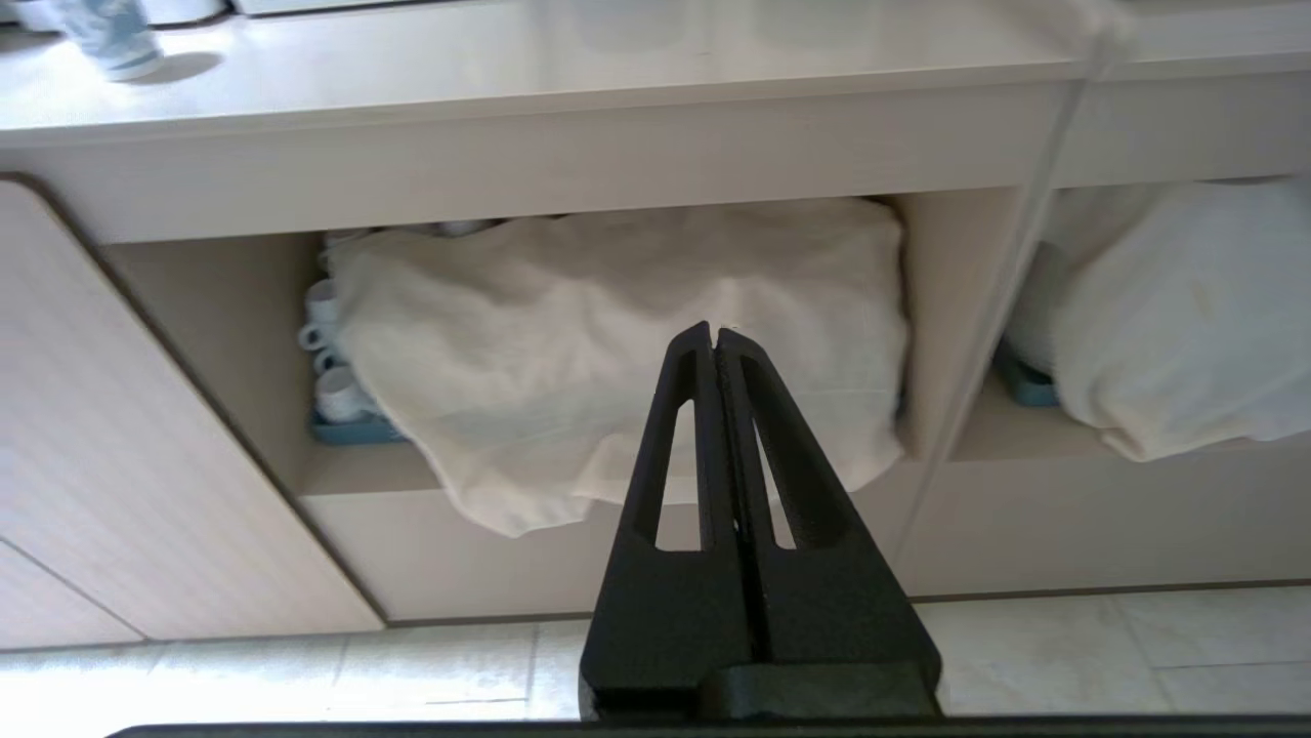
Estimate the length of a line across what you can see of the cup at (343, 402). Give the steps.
True size: about 7.5 cm
Opposite edges: (323, 375), (357, 421)
Size in the image = sqrt((357 - 323)^2 + (421 - 375)^2) = 57 px
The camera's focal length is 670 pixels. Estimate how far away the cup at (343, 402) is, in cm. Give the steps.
Distance = focal length * true size / size in the image = 670 * 7.5 / 57 = 88.2 cm
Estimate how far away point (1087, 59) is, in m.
0.482
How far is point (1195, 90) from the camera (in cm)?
50.0
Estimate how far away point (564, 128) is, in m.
0.508
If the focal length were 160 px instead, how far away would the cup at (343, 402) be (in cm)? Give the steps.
Distance = focal length * true size / size in the image = 160 * 7.5 / 57 = 21.1 cm
